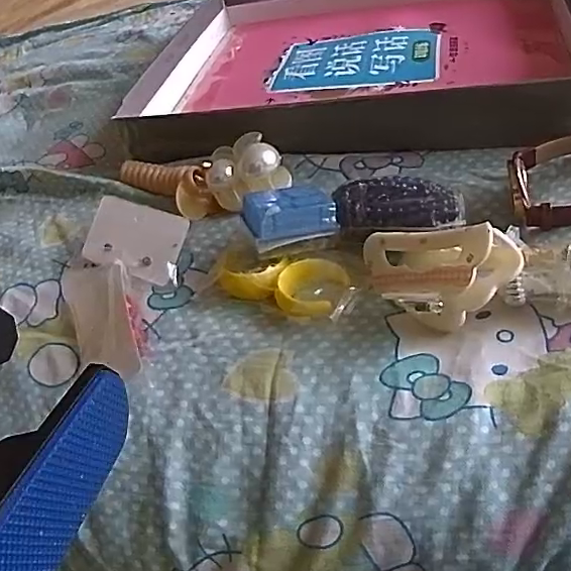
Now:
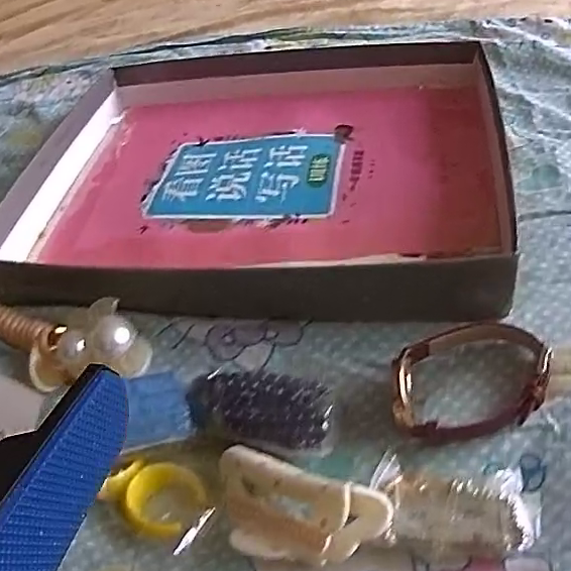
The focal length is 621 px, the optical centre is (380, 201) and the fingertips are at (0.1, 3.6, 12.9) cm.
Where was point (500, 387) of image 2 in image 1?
out of view
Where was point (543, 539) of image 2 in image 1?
out of view
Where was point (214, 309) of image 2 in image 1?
[342, 146]
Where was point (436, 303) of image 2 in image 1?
[535, 134]
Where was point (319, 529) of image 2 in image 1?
[465, 265]
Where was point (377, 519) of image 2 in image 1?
[511, 266]
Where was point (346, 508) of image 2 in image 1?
[488, 246]
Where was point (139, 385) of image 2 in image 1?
[287, 193]
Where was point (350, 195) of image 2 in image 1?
[451, 65]
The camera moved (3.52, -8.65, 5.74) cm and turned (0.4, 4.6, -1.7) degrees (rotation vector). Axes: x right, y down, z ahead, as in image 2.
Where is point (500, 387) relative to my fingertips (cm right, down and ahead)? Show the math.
In image 1: out of view, so can't triangulate
Depth: about 26.7 cm
Right of the camera: about 5.4 cm
Down from the camera: about 8.4 cm
Offset = (right, down, depth) - fingertips = (5.4, 8.4, 26.7) - (0.1, 3.6, 12.9) = (5.3, 4.8, 13.8) cm
If I closed now, would that point be between the fingertips? no
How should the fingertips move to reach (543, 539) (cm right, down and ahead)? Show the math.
In image 1: out of view, so can't triangulate
Depth: about 21.2 cm
Right of the camera: about 6.4 cm
Down from the camera: about 13.3 cm
Offset = (right, down, depth) - fingertips = (6.4, 13.3, 21.2) - (0.1, 3.6, 12.9) = (6.3, 9.7, 8.3) cm
If I closed now, would that point be between the fingertips? no
